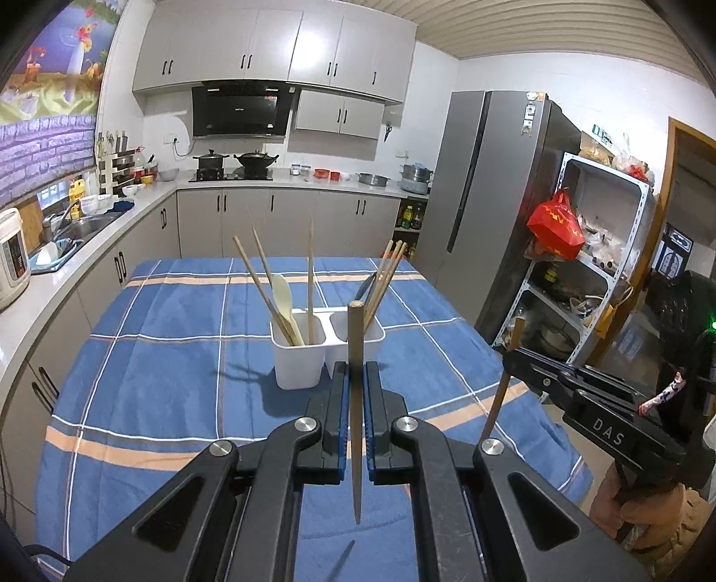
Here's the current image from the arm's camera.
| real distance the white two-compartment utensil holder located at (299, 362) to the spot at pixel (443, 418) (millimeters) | 232 |
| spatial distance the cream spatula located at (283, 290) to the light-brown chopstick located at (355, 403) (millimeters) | 270 |
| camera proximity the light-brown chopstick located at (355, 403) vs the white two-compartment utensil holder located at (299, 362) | light-brown chopstick |
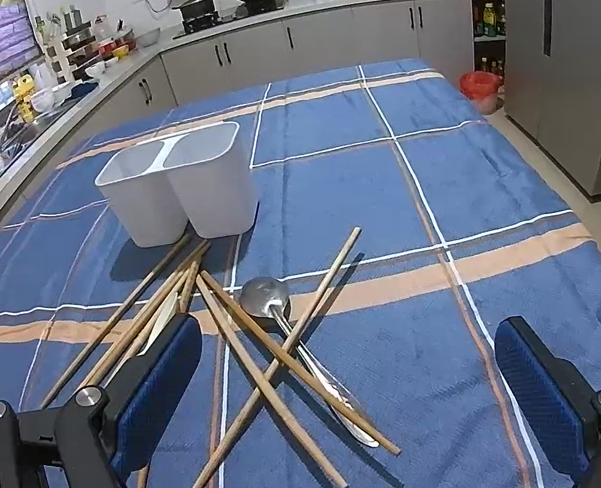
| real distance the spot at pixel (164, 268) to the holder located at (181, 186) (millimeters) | 88 |
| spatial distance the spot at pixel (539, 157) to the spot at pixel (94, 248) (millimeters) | 1918 |
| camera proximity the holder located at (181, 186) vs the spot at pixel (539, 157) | holder located at (181, 186) |
